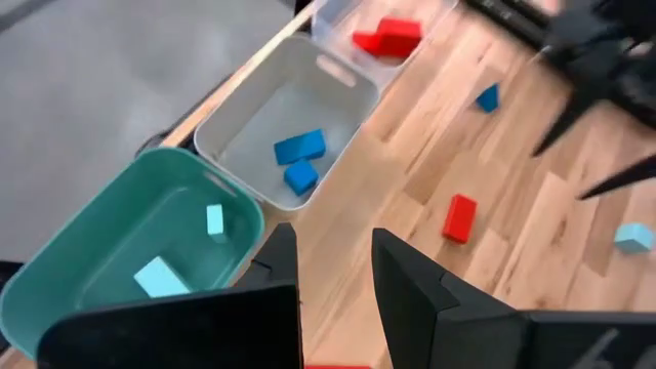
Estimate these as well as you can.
1. Dragging the red bar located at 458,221 to the right in the image: away from the centre or toward the centre?
away from the centre
2. Could the gripper sweep through the whole right half of the photo and hit the red bar?
yes
3. In a top-bottom mirrored copy of this photo, which side shows the teal bin located at 141,221, left or right?
left
4. Splitting the image down the middle and listing items per half, on which half's list, right or left, does the light teal block located at 633,236 not appear?
left
